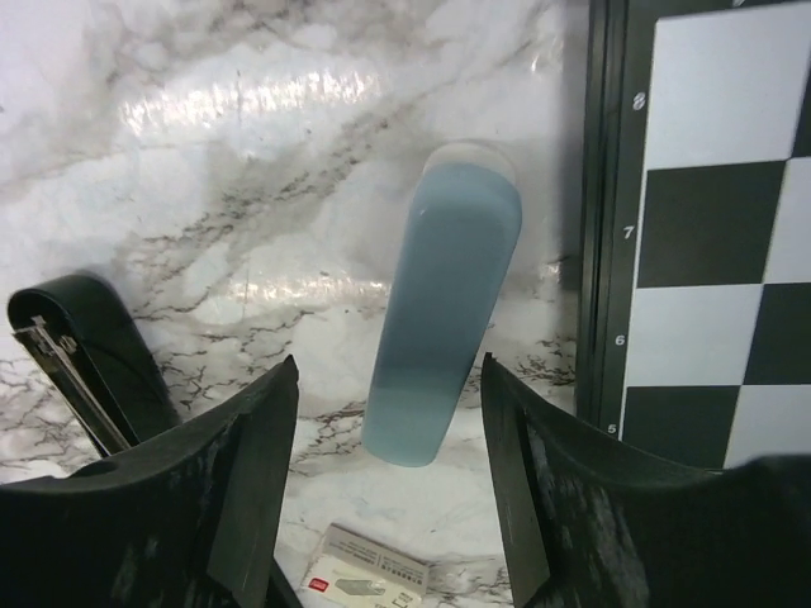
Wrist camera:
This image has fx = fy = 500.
How far apart sideways are the gripper tips and the small white box at (356, 573), and in what direction (m)?

0.018 metres left

How far off is the small white box at (356, 573) from whoever took this picture?
A. 0.231 metres B. 0.120 metres C. 0.063 metres D. 0.033 metres

A.

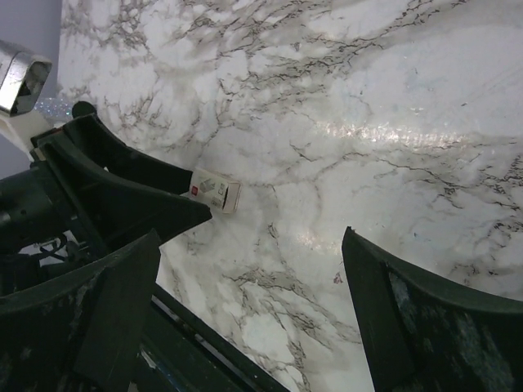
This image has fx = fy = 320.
How far apart sideways are the gripper tips and the small white staple box at (211, 188), and in what direction?
A. 0.042 metres left B. 0.042 metres right

A.

How far off is the small white staple box at (211, 188) from whoever took this picture?
A. 0.591 metres B. 0.303 metres

B.

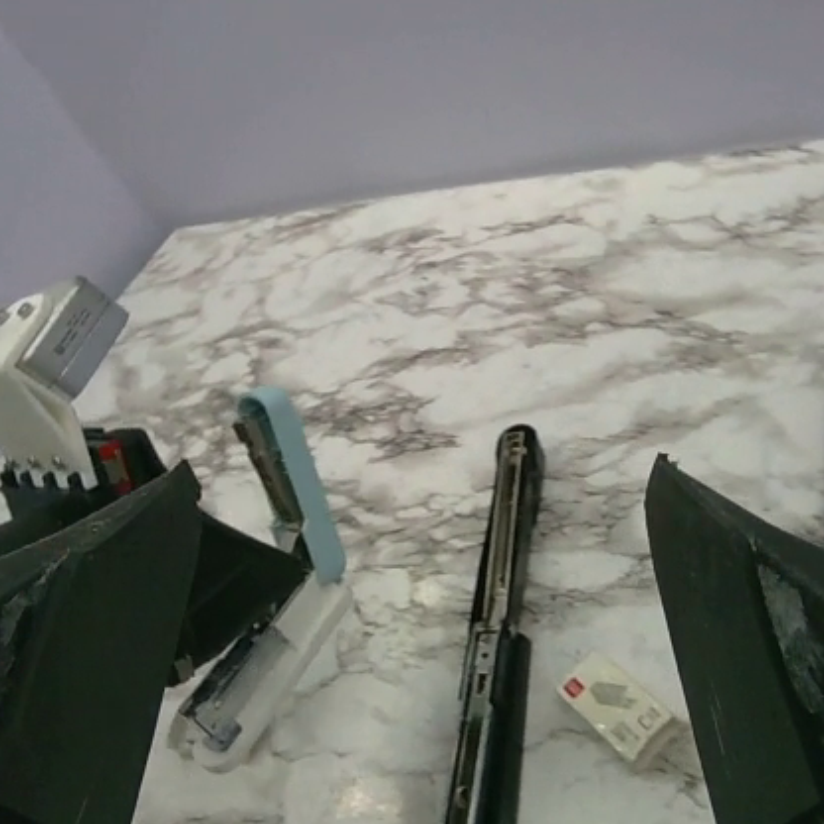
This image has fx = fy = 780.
How far apart sideways are the gripper tips and the small white staple box at (599, 690), and in what direction?
A. 0.080 metres left B. 0.080 metres right

B.

How far off is the small white staple box at (599, 690) from whoever took this picture?
A. 0.149 metres B. 0.388 metres C. 0.241 metres

B.

